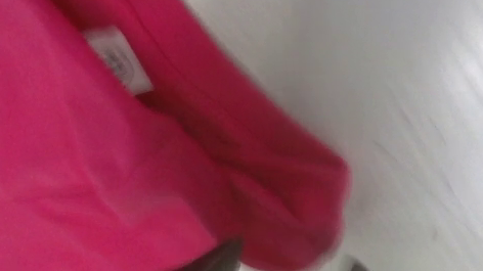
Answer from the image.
1. The white label at [113, 48]: how long?
2.5 cm
2. How far is the white label at [113, 48] from where the picture was taken?
13.2 cm
